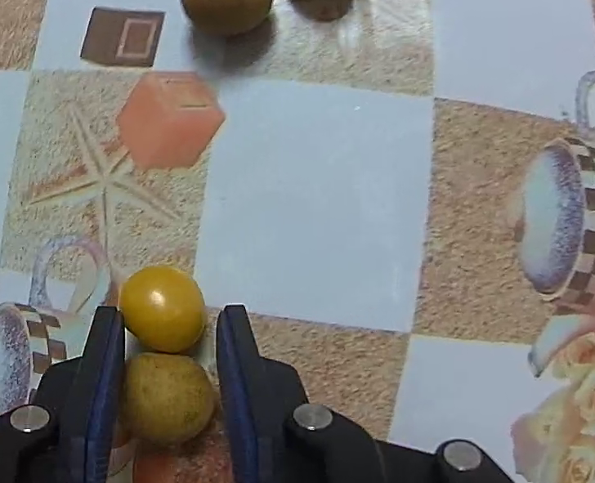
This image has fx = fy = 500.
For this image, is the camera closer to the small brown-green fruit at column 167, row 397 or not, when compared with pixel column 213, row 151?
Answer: Yes.
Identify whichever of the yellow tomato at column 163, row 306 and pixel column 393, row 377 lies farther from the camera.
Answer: pixel column 393, row 377
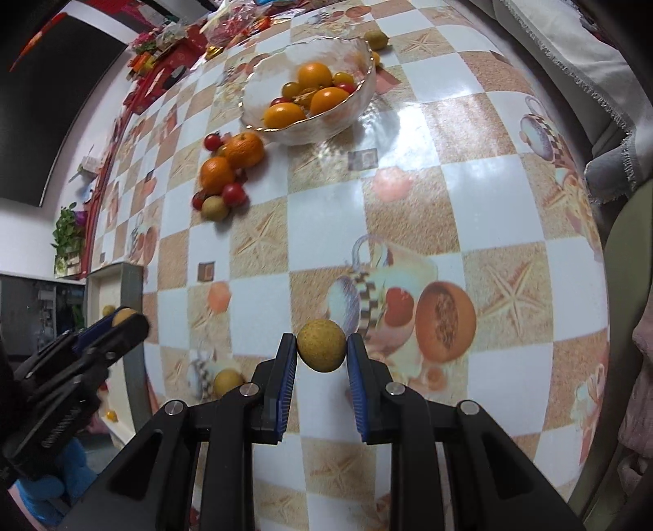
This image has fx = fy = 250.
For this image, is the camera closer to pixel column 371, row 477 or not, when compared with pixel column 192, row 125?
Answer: Yes.
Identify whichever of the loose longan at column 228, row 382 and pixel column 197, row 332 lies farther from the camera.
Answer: pixel column 197, row 332
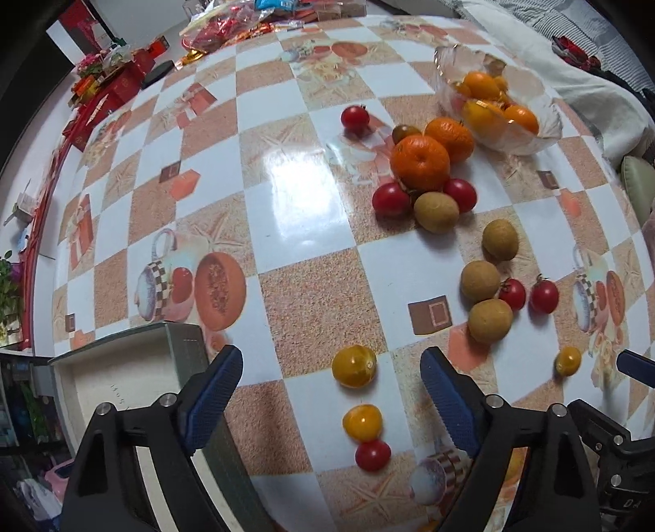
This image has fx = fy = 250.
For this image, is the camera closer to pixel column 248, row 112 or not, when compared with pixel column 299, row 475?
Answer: No.
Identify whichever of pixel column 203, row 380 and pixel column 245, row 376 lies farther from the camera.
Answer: pixel column 245, row 376
